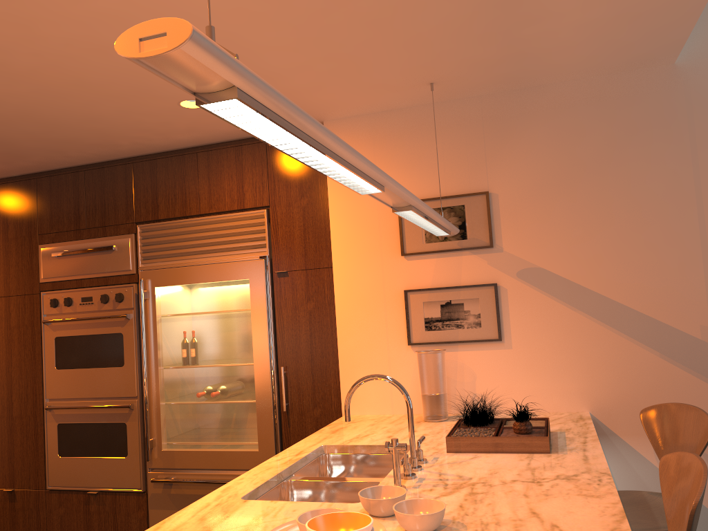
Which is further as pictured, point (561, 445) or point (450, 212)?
point (450, 212)

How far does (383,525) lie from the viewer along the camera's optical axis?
5.17 feet

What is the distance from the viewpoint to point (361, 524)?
4.25ft

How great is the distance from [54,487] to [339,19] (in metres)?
3.52

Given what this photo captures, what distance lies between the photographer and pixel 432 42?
258cm

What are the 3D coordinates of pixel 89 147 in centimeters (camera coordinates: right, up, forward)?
(-162, 72, 375)

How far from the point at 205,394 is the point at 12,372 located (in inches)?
59.2

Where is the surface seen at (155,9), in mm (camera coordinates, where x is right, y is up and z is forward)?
(-696, 900, 2154)

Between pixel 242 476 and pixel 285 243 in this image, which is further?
pixel 285 243

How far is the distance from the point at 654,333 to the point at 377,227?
1495mm

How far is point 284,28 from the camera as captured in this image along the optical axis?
236cm

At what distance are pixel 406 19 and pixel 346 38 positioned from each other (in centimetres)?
27

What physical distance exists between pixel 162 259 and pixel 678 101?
3022 mm

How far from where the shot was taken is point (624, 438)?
9.78 ft

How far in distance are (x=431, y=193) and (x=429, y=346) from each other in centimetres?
82

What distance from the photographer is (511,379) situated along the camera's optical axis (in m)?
3.16

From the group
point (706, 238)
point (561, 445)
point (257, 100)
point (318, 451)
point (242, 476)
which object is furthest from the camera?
point (706, 238)

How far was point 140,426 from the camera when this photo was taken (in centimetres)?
385

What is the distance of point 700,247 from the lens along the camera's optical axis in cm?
292

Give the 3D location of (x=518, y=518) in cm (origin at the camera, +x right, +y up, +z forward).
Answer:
(43, -67, 162)

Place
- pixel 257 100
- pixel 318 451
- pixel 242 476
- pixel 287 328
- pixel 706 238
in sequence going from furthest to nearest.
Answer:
1. pixel 287 328
2. pixel 706 238
3. pixel 318 451
4. pixel 242 476
5. pixel 257 100

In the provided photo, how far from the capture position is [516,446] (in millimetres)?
2313

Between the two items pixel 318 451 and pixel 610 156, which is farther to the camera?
pixel 610 156
